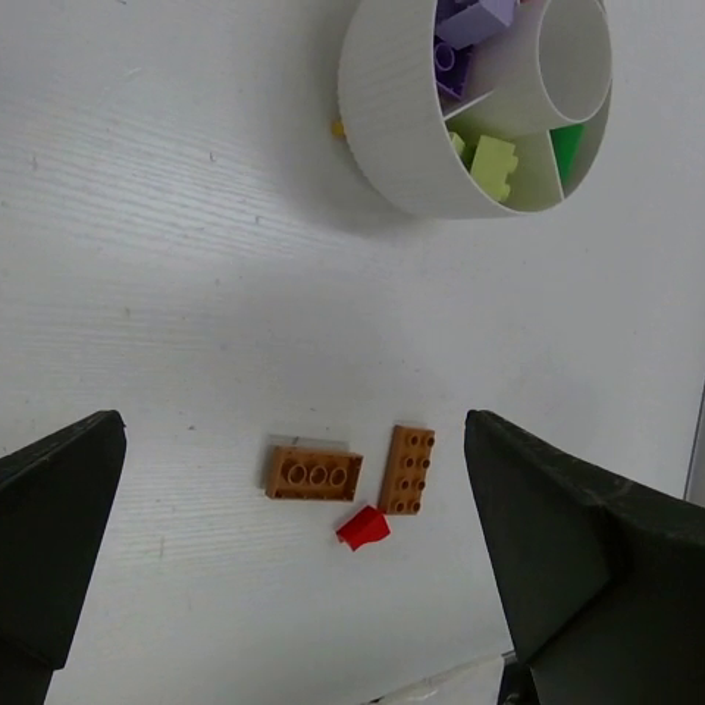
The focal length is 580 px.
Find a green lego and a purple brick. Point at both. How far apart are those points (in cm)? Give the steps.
Green lego: at (495, 162), depth ≈ 30.1 cm
Purple brick: at (479, 21), depth ≈ 25.3 cm
Gap in the image plane ≈ 5.1 cm
Depth gap = 30.1 - 25.3 = 4.8 cm
Total distance = √(gap in the image plane² + depth gap²) = √(5.1² + 4.8²) = 7.0 cm
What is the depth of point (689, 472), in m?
0.692
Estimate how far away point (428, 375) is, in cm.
41.6
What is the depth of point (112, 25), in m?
0.268
